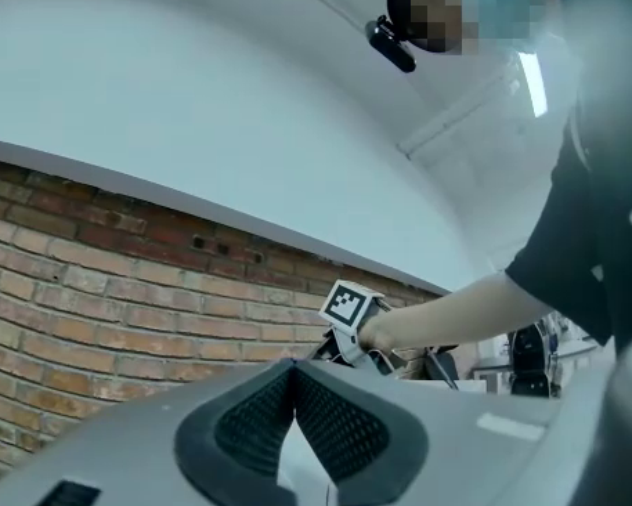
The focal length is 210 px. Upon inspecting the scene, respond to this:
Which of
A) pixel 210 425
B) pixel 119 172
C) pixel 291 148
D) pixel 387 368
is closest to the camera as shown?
pixel 210 425

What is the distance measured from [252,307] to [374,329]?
40.9 centimetres

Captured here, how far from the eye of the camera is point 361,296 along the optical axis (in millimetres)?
309

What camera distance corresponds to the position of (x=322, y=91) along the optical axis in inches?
49.40

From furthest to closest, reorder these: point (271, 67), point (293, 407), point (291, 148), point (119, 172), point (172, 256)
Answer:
point (271, 67) → point (291, 148) → point (172, 256) → point (119, 172) → point (293, 407)

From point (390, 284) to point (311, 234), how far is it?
698 mm

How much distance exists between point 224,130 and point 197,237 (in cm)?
35.6

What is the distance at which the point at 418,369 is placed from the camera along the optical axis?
109.7cm

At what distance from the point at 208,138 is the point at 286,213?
0.331m

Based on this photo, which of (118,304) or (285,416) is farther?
(118,304)

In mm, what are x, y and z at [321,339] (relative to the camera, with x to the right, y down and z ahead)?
(24, 311, 720)

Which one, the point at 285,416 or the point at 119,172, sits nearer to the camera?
the point at 285,416

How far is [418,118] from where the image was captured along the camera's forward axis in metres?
1.913

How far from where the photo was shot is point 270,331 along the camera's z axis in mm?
605

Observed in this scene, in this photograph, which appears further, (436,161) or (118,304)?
(436,161)

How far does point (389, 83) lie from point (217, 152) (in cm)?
193.6

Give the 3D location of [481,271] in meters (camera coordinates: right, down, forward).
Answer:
(2.331, 0.247, 2.581)

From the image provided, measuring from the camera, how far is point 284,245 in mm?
757

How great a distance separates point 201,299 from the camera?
50.2 cm

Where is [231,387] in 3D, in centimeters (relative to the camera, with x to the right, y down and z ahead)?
(-3.4, 5.7, 7.3)

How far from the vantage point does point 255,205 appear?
21.89 inches

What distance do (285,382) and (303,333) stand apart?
2.050ft

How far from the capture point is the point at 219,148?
21.15 inches
